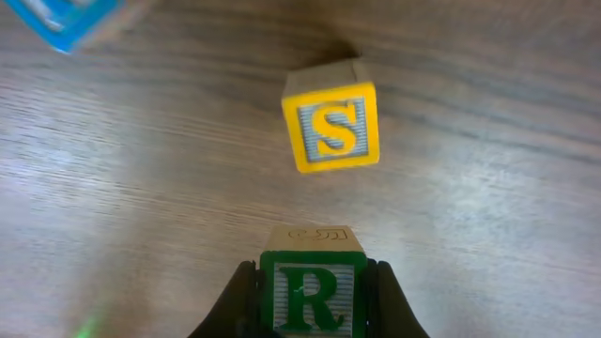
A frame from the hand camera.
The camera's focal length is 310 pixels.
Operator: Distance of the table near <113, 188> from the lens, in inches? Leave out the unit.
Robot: 6.5
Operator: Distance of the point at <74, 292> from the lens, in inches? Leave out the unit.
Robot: 8.7
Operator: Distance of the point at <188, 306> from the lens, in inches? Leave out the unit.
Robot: 8.8
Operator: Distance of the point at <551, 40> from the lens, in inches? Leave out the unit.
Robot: 4.5
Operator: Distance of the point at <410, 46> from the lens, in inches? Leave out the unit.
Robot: 4.6
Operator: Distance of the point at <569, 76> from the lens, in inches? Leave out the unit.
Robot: 4.7
